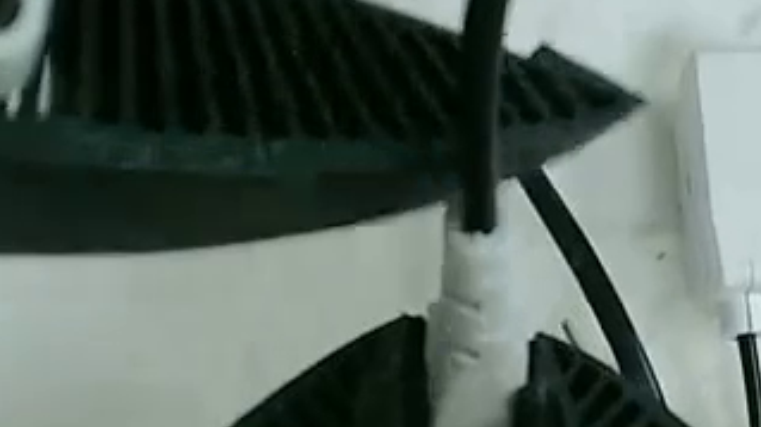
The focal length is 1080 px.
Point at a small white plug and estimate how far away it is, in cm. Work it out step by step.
Location: (738, 118)
Opposite edges: (733, 51), (756, 331)
Size in pixels = sqrt((756 - 733)^2 + (331 - 51)^2) = 281 px
Physical size: about 6.0 cm
Depth = focal length * physical size / size in pixels = 1080 * 6.0 / 281 = 23.1 cm
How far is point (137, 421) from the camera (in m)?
0.22
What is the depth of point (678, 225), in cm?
24.2
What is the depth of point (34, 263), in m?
0.23
